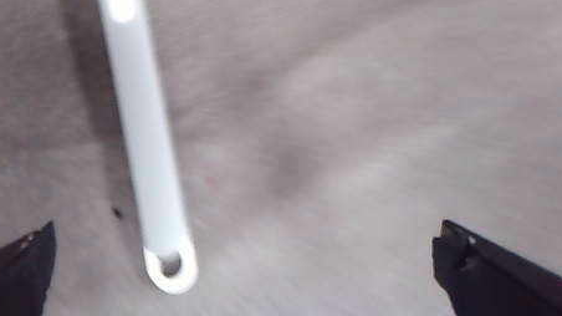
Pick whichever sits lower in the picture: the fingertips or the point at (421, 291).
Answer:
the point at (421, 291)
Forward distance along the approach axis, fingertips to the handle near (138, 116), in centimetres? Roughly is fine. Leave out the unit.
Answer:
12
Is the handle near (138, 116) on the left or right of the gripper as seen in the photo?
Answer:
left
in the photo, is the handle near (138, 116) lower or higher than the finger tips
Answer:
higher
